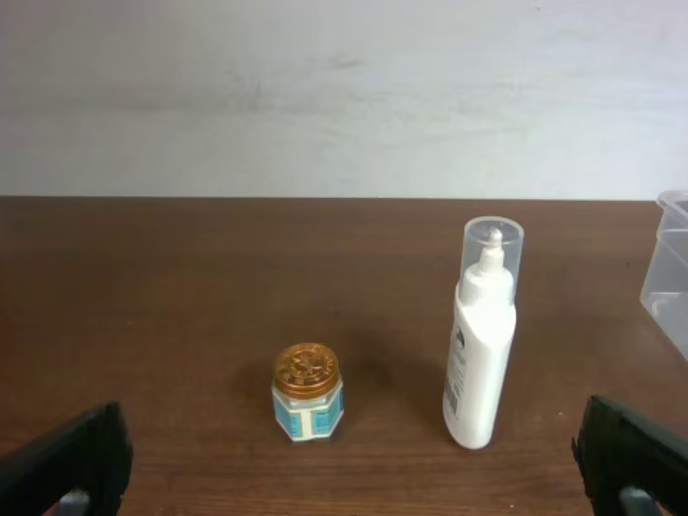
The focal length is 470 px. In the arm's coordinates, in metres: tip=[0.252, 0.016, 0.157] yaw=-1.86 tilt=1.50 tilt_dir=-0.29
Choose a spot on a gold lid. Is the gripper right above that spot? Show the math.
Gold lid: pixel (307, 374)
Going straight down, the gripper lands: below the picture
Offset right in the picture ≈ -0.030 m
Offset up in the picture ≈ 0.138 m
Picture right, in the arm's axes = (cos(yaw), sin(yaw)) = (cos(-1.86), sin(-1.86)) = (-0.285, -0.958)
Picture up, in the arm's axes = (-sin(yaw), cos(yaw)) = (0.958, -0.285)
Move = offset right * picture right + offset up * picture up = -0.030 * (-0.285, -0.958) + 0.138 * (0.958, -0.285) = (0.141, -0.011) m
Goal = tip + move = (0.252, 0.016) + (0.141, -0.011) = (0.393, 0.005) m
Length of the move = sqrt(0.141^2 + (-0.011)^2) = 0.141 m
Lined up (within 0.02 m)? 0.141 >= 0.02, so no
